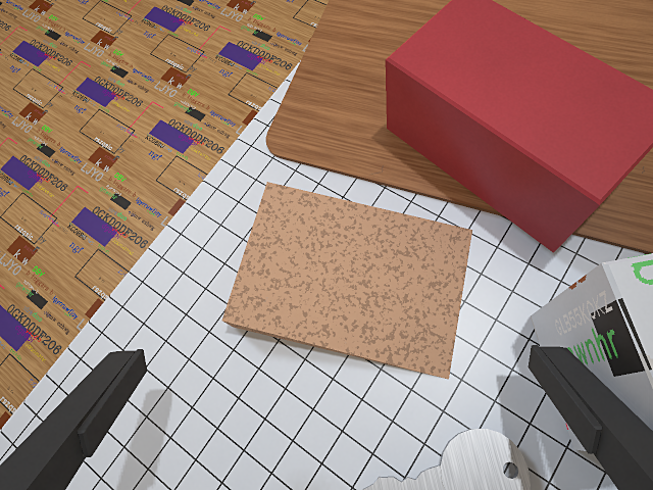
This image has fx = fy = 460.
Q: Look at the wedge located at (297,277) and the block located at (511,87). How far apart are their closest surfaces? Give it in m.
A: 0.010 m
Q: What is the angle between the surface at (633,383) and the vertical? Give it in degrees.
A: 0 degrees
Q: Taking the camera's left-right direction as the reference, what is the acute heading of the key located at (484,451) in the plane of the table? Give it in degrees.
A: 19 degrees
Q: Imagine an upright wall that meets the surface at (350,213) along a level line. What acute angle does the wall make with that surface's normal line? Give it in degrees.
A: 9 degrees
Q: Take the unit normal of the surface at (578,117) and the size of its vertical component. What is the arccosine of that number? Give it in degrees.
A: 0 degrees
